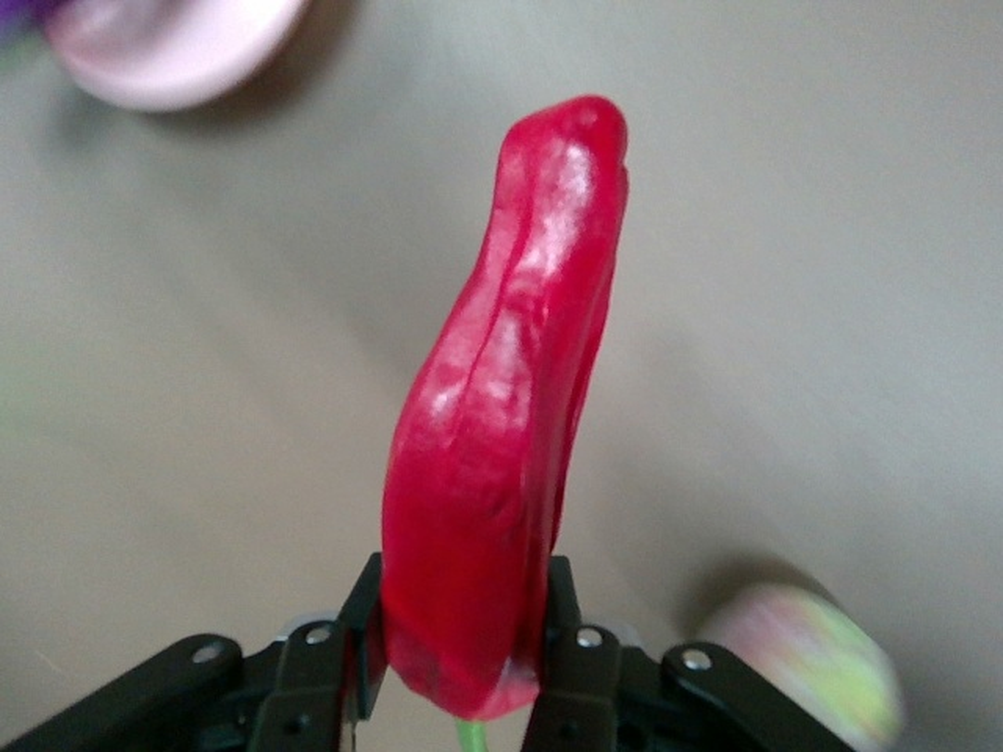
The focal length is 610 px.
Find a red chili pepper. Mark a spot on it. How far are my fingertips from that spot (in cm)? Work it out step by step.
Where the fingertips would meet: pixel (468, 612), depth: about 16.4 cm
Red chili pepper: pixel (489, 419), depth: about 10.5 cm
Ahead = object depth - fingertip depth = 10.5 - 16.4 = -5.9 cm
Right of the fingertips: about 0.7 cm
Down from the fingertips: about -5.6 cm
Total distance = sqrt(ahead^2 + right^2 + down^2) = sqrt((-5.9)^2 + 0.7^2 + (-5.6)^2) = 8.2 cm
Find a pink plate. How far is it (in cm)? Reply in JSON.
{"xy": [154, 55], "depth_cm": 31.1}
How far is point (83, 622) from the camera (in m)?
0.405
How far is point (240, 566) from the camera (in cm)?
36.9
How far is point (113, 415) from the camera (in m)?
0.373
